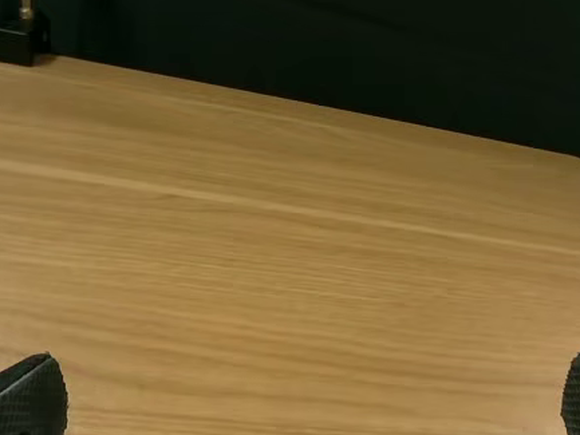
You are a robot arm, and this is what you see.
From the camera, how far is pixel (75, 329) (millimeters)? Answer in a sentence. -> It's 286 mm away.
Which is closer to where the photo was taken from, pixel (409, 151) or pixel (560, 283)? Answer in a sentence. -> Pixel (560, 283) sits closer.
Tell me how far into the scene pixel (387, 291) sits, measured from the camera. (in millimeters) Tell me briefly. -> Roughly 364 mm.
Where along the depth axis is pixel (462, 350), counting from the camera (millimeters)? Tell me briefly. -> Roughly 332 mm from the viewpoint.
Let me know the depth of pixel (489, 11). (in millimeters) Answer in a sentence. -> I'd estimate 629 mm.
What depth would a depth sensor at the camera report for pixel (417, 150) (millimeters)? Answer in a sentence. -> The depth is 569 mm.
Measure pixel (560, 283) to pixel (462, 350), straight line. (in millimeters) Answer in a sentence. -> The distance is about 143 mm.
